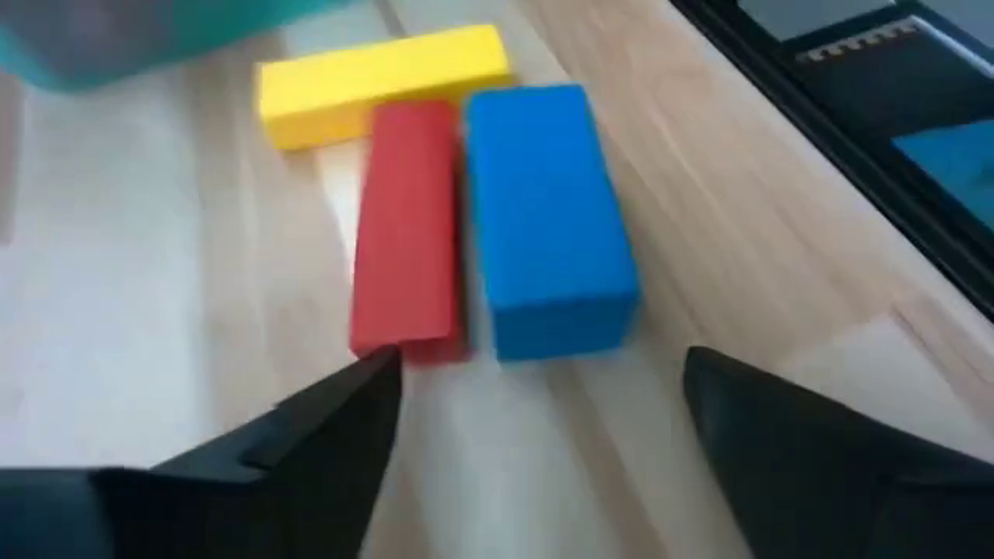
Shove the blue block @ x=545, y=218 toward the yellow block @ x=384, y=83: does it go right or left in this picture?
Left

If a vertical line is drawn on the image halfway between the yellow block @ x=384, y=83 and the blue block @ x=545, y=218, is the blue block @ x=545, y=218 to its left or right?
Right

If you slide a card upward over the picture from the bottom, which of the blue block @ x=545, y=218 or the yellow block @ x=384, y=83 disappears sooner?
The blue block

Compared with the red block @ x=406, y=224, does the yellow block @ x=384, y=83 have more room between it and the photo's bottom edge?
Yes

